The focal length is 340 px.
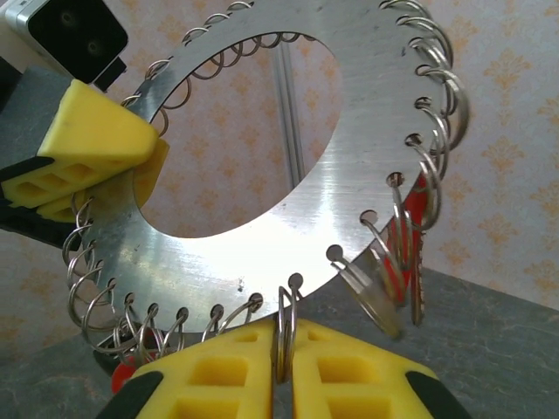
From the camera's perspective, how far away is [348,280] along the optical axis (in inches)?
3.04

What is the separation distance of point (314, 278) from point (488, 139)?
1.867 ft

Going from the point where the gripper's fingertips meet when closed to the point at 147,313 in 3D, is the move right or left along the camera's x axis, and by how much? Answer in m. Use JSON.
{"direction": "left", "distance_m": 0.039}

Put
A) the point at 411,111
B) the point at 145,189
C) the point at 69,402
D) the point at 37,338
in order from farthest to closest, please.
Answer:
the point at 37,338, the point at 69,402, the point at 145,189, the point at 411,111

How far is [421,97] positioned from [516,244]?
57.1cm

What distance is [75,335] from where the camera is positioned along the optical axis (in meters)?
0.621

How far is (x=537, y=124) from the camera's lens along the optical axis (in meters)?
0.479

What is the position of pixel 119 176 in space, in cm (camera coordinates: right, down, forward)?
(-6.6, -1.2, 13.7)

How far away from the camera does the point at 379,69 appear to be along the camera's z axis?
0.099 meters

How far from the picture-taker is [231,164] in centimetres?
83.4

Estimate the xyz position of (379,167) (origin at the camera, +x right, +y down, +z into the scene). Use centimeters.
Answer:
(2.4, -1.0, 8.5)

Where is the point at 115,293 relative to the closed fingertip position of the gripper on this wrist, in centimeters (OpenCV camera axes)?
(-5.4, -0.8, 1.4)

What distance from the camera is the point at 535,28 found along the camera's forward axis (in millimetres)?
455

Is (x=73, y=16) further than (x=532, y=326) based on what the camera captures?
No

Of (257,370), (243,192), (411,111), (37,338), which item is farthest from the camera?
(243,192)

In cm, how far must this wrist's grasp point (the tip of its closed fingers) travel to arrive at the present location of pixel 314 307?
52.2

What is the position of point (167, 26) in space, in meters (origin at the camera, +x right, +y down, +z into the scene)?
(-0.236, -0.368, 0.692)

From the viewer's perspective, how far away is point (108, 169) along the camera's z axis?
0.133m

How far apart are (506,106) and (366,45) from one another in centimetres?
51.5

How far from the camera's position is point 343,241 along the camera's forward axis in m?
0.081

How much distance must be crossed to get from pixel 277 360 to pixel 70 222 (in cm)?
13.2

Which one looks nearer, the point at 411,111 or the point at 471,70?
the point at 411,111

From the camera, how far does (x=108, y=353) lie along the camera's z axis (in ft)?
0.351

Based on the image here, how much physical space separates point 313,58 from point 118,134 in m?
0.749

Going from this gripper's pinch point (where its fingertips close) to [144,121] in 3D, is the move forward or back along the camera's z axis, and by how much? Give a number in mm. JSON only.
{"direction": "forward", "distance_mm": 45}

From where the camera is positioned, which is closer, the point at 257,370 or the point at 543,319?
the point at 257,370

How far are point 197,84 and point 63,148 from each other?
2.265 feet
